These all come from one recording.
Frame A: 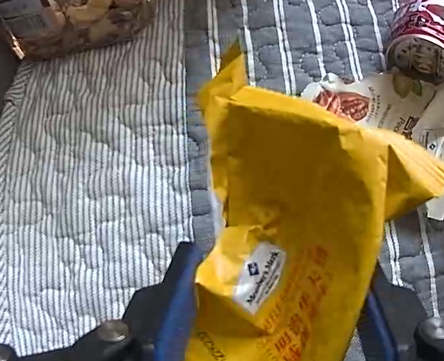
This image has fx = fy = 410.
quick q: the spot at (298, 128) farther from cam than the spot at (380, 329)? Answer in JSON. {"estimate": true}
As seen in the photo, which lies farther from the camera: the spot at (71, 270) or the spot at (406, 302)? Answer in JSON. {"estimate": "spot at (71, 270)"}
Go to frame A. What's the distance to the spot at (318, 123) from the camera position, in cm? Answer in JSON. {"estimate_cm": 9.9}
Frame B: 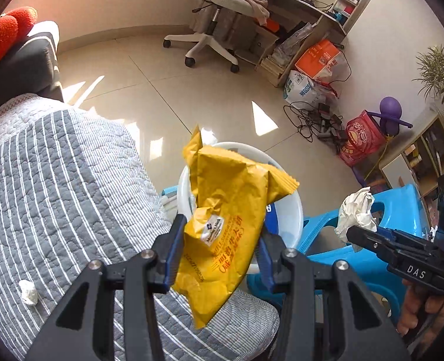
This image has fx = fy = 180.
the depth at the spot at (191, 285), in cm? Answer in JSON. {"estimate_cm": 10.1}
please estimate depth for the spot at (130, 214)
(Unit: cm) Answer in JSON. {"estimate_cm": 20.0}
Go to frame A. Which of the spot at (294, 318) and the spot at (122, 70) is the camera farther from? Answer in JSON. {"estimate": "spot at (122, 70)"}
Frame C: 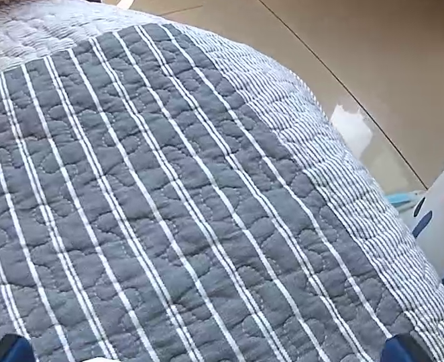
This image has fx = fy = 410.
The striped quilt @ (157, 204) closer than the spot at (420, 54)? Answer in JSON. {"estimate": true}
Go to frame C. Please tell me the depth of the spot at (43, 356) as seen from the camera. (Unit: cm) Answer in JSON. {"estimate_cm": 20.2}
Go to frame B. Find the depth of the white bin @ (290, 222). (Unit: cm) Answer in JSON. {"estimate_cm": 26.3}
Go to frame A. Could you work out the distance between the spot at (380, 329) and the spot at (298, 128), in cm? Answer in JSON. {"estimate_cm": 5.4}
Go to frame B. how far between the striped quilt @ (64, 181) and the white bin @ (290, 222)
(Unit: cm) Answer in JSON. {"estimate_cm": 34.0}
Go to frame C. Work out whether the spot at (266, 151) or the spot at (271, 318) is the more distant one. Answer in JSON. {"estimate": "spot at (266, 151)"}
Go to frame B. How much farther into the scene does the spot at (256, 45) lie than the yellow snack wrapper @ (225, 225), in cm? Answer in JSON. {"estimate_cm": 124.8}
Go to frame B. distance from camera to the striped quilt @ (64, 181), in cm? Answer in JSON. {"estimate_cm": 17.8}
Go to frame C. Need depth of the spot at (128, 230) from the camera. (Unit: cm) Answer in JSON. {"estimate_cm": 25.1}
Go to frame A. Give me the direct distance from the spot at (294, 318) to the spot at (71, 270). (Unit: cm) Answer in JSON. {"estimate_cm": 14.0}
